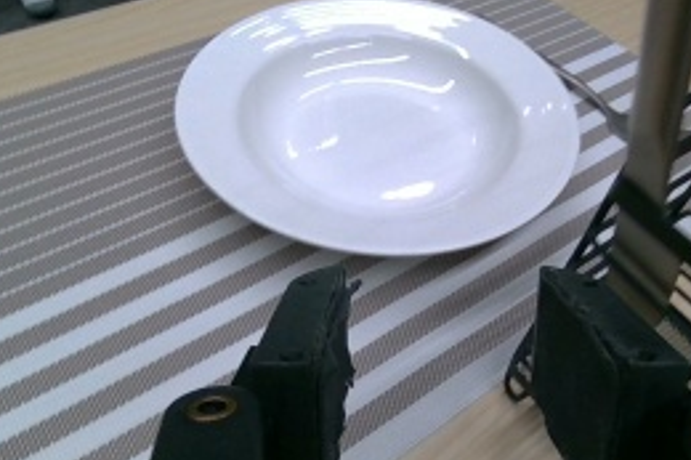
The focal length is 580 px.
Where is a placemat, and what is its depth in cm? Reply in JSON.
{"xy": [99, 283], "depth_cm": 26.5}
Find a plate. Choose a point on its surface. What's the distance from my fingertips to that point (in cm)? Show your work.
Where the fingertips would meet: at (445, 325), depth ≈ 11.4 cm
Plate: at (378, 134), depth ≈ 32.9 cm
Ahead = object depth − fingertip depth = 32.9 − 11.4 = 21.5 cm
Right of the fingertips ≈ -2.0 cm
Down from the fingertips ≈ -9.5 cm
Total distance = √(ahead² + right² + down²) = √(21.5² + (-2.0)² + (-9.5)²) = 23.6 cm
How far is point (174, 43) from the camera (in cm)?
37.7
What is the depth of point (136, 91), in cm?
34.5
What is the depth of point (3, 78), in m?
0.343
